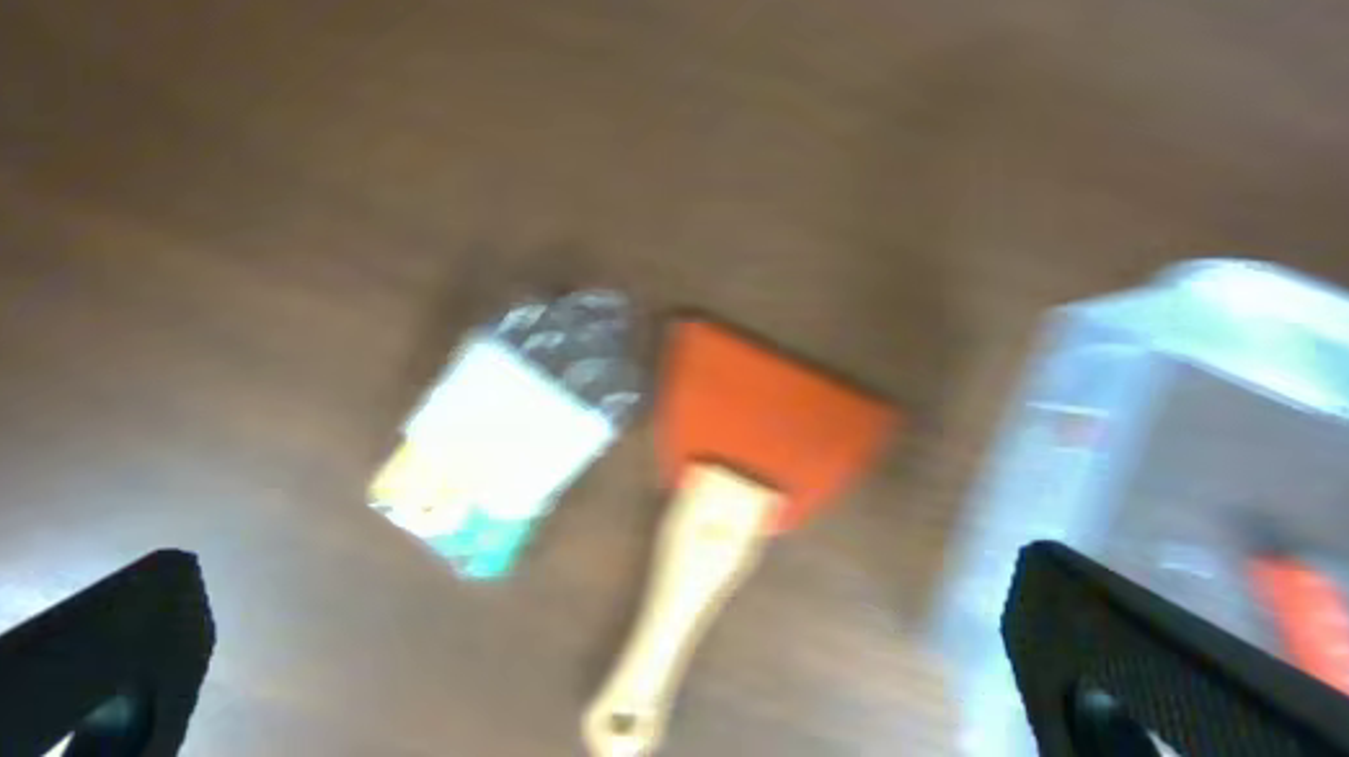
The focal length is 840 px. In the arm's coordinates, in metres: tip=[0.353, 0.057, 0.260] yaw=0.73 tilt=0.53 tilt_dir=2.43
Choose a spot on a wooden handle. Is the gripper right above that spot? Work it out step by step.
Wooden handle: at (711, 536)
Where the gripper would land: (658, 419)
Error right in the picture ≈ 0.022 m
Error up in the picture ≈ -0.047 m
Picture right, in the arm's axes = (cos(yaw), sin(yaw)) = (cos(0.73), sin(0.73)) = (0.745, 0.667)
Picture up, in the arm's axes = (-sin(yaw), cos(yaw)) = (-0.667, 0.745)
Move = error right × picture right + error up × picture up = 0.022 × (0.745, 0.667) + (-0.047) × (-0.667, 0.745) = (0.048, -0.020) m
Target = tip + move = (0.353, 0.057) + (0.048, -0.020) = (0.401, 0.037) m
Distance to move = √(0.048² + (-0.020)²) = 0.052 m
Lined up (within 0.02 m)? 0.052 ≥ 0.02, so no
